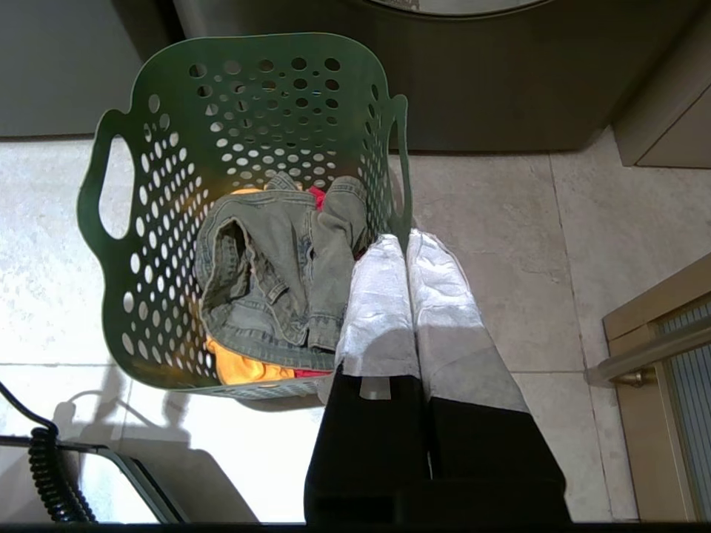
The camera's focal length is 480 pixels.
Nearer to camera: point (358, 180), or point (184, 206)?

point (184, 206)

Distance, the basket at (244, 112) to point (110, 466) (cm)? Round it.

45cm

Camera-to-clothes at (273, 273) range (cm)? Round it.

64cm

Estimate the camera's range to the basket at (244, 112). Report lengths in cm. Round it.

65cm

